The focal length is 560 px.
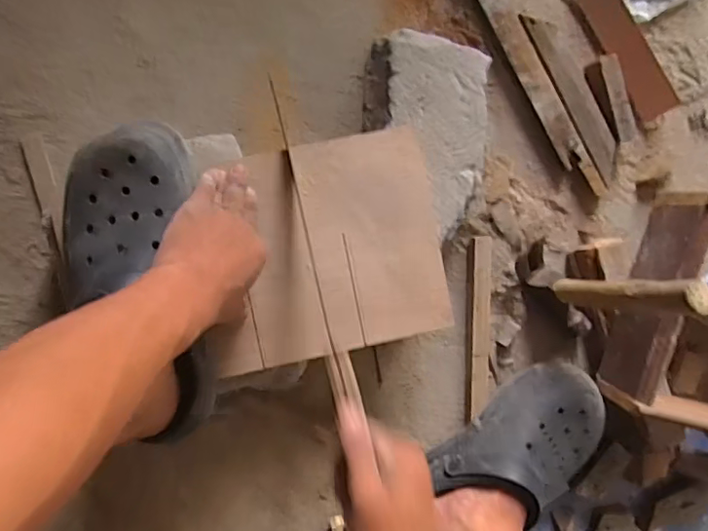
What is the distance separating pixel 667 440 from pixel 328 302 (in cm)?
44.3

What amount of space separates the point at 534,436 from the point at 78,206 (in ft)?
1.60

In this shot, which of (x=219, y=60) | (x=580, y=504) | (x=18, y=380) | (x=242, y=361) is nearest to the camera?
(x=18, y=380)

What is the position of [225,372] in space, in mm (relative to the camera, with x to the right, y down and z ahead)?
(-123, 101, 522)

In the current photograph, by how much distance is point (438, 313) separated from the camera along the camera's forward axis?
550mm

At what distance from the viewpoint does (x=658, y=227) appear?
60.2 centimetres

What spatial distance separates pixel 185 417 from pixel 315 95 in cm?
36.5

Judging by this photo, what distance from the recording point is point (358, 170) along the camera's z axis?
0.54 metres

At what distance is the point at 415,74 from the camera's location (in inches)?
21.76

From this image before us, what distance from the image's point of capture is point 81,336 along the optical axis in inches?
9.79

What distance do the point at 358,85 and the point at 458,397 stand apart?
14.82 inches

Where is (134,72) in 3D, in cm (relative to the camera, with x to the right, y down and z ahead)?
(-23.5, -20.6, 57.6)

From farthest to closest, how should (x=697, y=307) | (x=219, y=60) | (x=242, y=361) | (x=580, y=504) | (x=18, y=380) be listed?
1. (x=580, y=504)
2. (x=219, y=60)
3. (x=242, y=361)
4. (x=697, y=307)
5. (x=18, y=380)

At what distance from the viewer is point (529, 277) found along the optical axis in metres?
0.64

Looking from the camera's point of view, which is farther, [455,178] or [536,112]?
[536,112]

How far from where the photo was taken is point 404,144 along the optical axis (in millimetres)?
538

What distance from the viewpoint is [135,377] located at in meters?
0.27

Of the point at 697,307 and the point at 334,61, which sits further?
the point at 334,61

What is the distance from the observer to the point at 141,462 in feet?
1.96

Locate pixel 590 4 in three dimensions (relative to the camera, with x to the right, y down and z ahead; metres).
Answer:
(0.262, -0.292, 0.633)

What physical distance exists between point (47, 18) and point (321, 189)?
344 millimetres

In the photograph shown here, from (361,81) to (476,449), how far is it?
41.0cm

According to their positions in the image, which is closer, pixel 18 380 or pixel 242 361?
pixel 18 380
